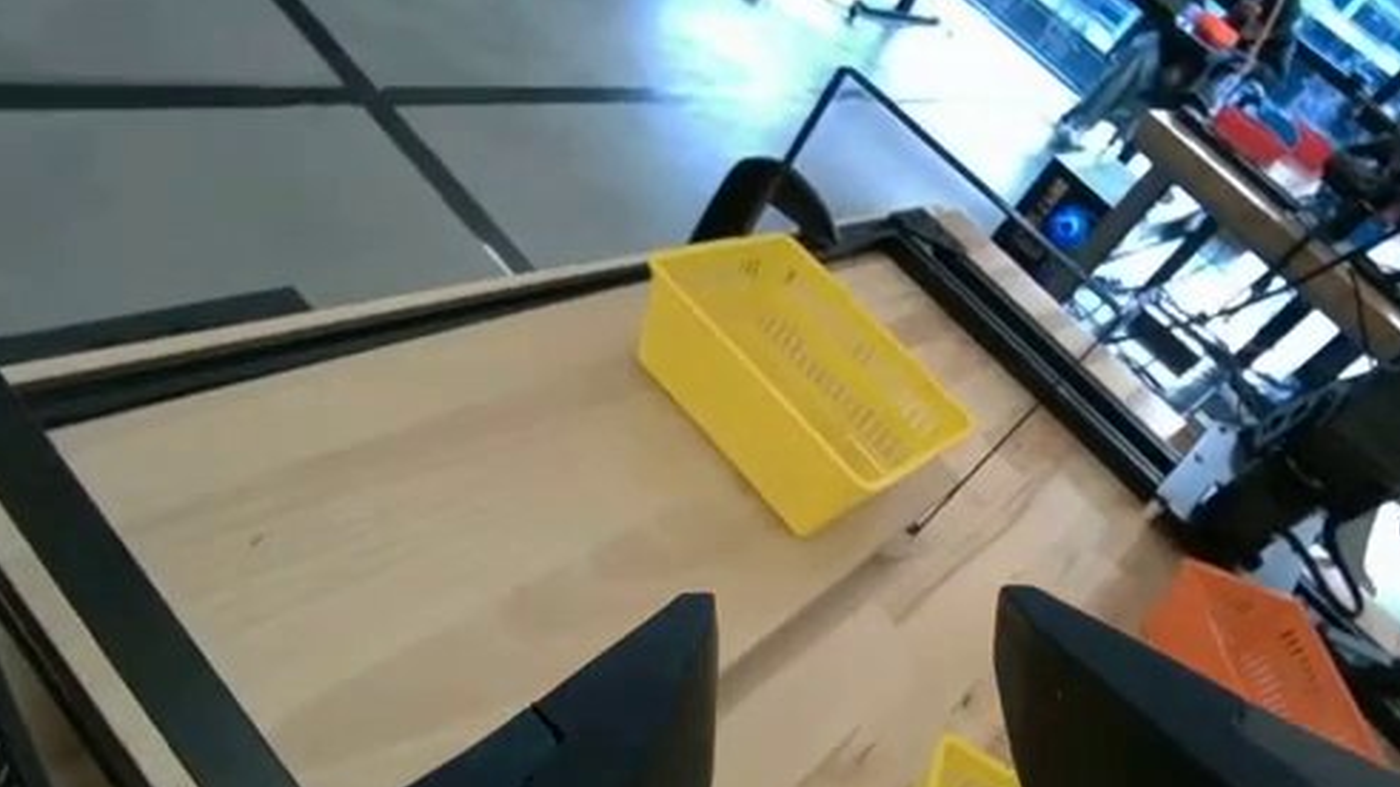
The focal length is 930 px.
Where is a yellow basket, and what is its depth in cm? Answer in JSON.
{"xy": [791, 431], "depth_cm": 42.7}
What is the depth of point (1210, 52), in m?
3.584
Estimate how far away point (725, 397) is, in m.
0.443
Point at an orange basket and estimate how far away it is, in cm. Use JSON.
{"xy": [1270, 671], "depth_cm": 61.2}
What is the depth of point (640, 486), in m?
0.419
